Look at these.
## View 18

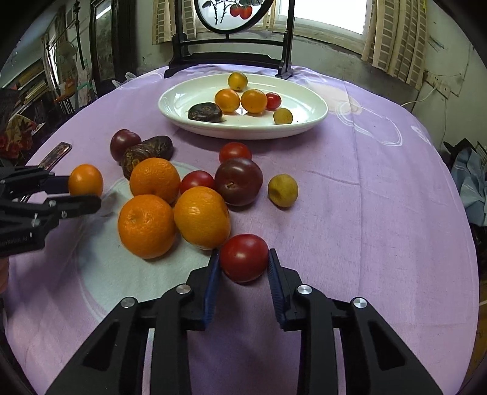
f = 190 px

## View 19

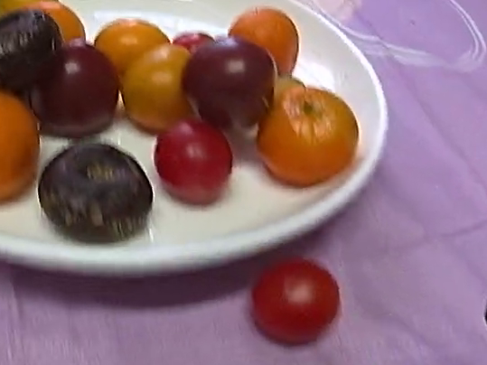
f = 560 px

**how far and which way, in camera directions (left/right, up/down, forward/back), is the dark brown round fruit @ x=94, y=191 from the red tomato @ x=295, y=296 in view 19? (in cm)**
left by 7.0, up by 3.7 and forward by 1.3

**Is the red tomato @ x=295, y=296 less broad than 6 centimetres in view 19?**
yes

